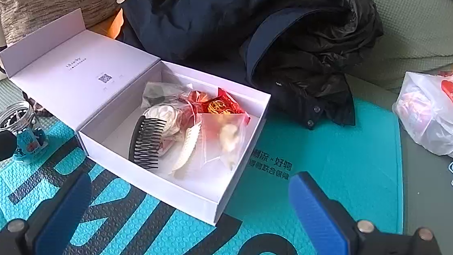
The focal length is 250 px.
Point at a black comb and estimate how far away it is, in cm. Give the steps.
Pixel: (147, 132)
Opposite edges: (131, 139), (160, 145)
Apparent size = √((160 - 131)² + (145 - 139)²) = 30 px
Actual size ≈ 4.5 cm
Depth = focal length × actual size / apparent size = 250 × 4.5 / 30 = 37.5 cm
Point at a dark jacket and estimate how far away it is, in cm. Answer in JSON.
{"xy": [278, 24], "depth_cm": 36.9}
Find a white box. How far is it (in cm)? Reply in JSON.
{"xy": [58, 64], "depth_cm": 43.7}
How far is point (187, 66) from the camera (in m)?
0.47
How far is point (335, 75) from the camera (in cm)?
43.2
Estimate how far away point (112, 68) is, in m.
0.44
